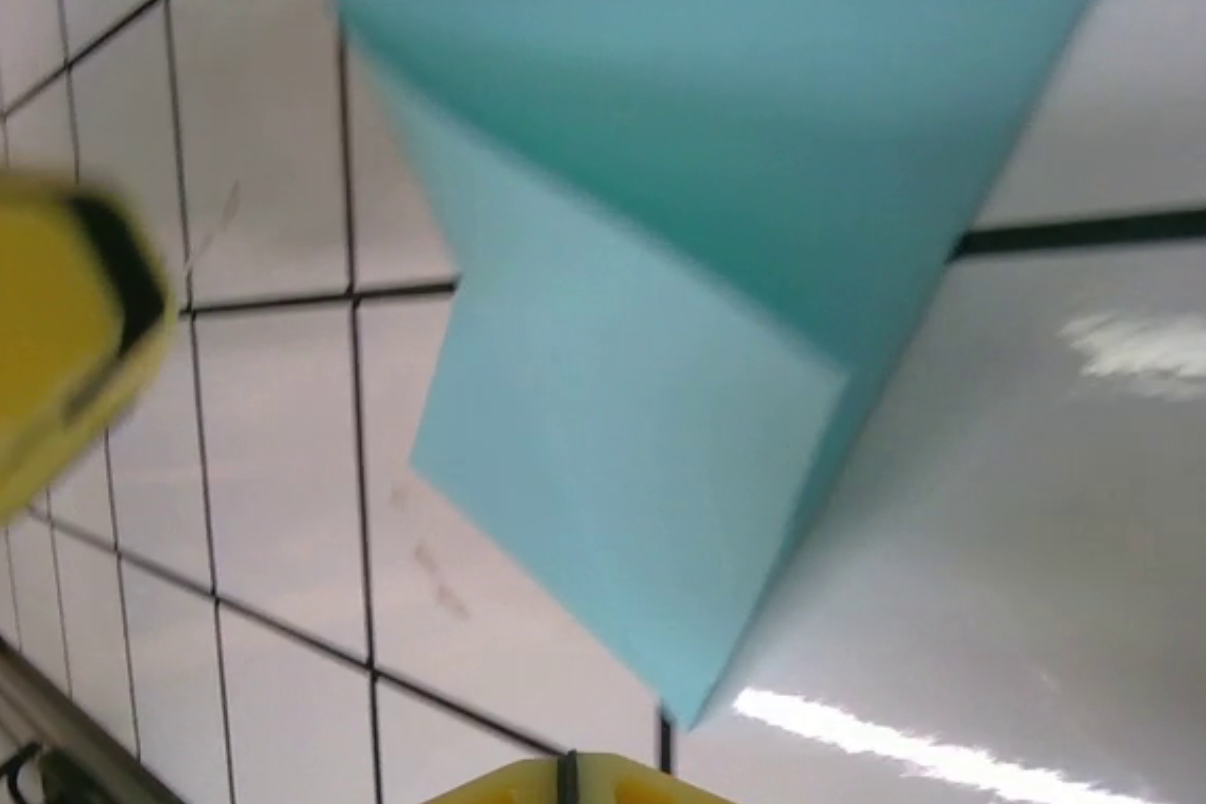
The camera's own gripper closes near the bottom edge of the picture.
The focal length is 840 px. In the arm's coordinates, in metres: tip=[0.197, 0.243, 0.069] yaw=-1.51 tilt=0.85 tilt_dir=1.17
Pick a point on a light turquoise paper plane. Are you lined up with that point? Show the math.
Light turquoise paper plane: pixel (705, 186)
Where the gripper would land, going straight down: (830, 671)
Error right in the picture ≈ -0.021 m
Error up in the picture ≈ 0.077 m
Picture right, in the arm's axes = (cos(yaw), sin(yaw)) = (cos(-1.51), sin(-1.51)) = (0.061, -0.998)
Picture up, in the arm's axes = (-sin(yaw), cos(yaw)) = (0.998, 0.061)
Move = error right · picture right + error up · picture up = -0.021 · (0.061, -0.998) + 0.077 · (0.998, 0.061) = (0.076, 0.026) m
Goal = tip + move = (0.197, 0.243) + (0.076, 0.026) = (0.273, 0.269) m
Distance to move = √(0.076² + 0.026²) = 0.080 m
Lined up (within 0.02 m)? 0.080 ≥ 0.02, so no
